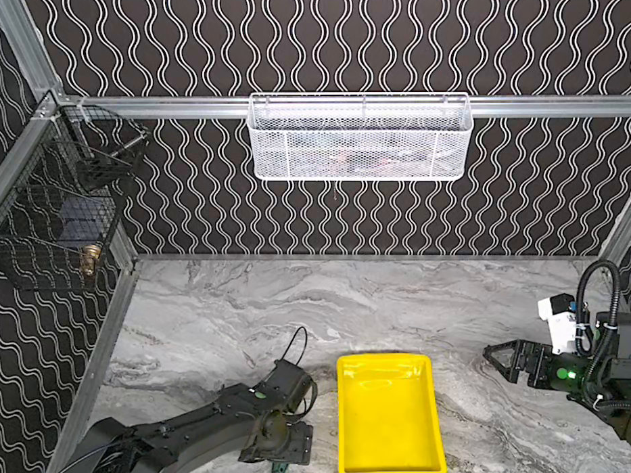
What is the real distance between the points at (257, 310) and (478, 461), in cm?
55.9
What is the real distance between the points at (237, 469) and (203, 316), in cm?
37.0
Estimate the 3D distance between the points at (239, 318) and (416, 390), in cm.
41.8
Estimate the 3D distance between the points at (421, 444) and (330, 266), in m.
0.483
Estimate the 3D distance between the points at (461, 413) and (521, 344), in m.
0.284
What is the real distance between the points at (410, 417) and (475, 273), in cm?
41.7
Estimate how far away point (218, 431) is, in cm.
57.0
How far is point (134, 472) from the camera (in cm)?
46.1
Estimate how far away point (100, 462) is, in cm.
47.1
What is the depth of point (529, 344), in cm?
74.6
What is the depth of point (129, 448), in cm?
49.4
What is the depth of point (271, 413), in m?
0.668
